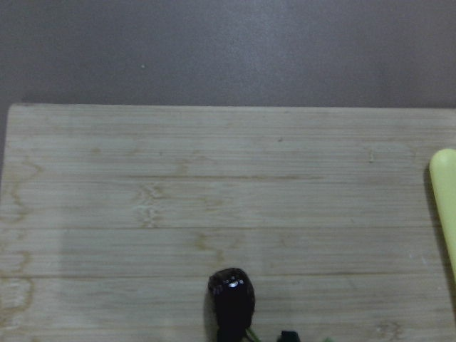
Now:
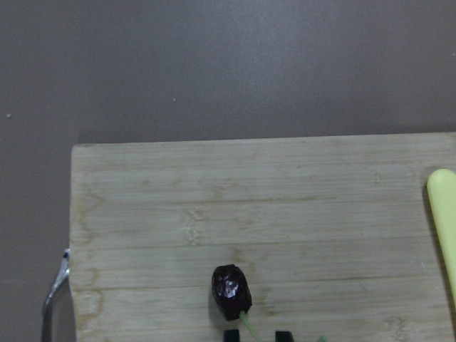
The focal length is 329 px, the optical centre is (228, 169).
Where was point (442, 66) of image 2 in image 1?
out of view
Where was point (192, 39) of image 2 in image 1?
out of view
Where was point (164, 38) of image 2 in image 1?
out of view
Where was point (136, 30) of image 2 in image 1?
out of view
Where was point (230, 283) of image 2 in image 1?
moved
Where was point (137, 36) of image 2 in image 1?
out of view
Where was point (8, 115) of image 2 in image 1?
out of view
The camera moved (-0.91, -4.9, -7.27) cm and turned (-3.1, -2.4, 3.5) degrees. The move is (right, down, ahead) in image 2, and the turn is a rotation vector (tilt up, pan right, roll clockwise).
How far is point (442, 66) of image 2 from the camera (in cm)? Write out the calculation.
Same point in image 1: out of view, so can't triangulate
Estimated depth ≈ 26.8 cm
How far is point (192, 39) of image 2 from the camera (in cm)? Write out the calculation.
Same point in image 1: out of view, so can't triangulate
Estimated depth ≈ 27.0 cm
